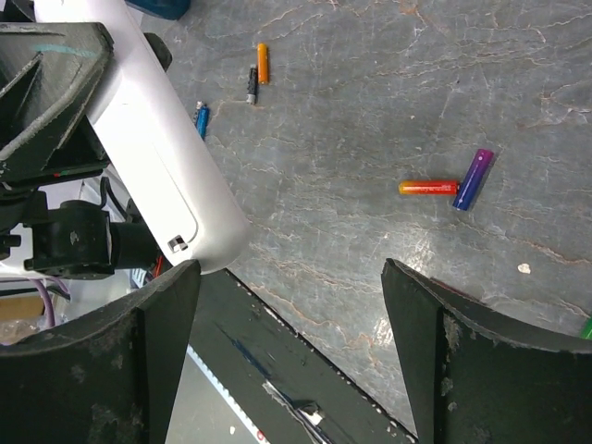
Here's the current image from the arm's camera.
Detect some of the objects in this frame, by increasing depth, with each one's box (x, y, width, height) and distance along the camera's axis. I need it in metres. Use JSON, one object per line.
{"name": "purple battery", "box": [452, 149, 42, 62], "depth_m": 0.247}
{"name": "orange battery", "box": [399, 180, 61, 15], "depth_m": 0.265}
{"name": "orange battery", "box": [257, 43, 12, 41], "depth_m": 0.386}
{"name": "blue battery", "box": [196, 104, 14, 36], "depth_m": 0.452}

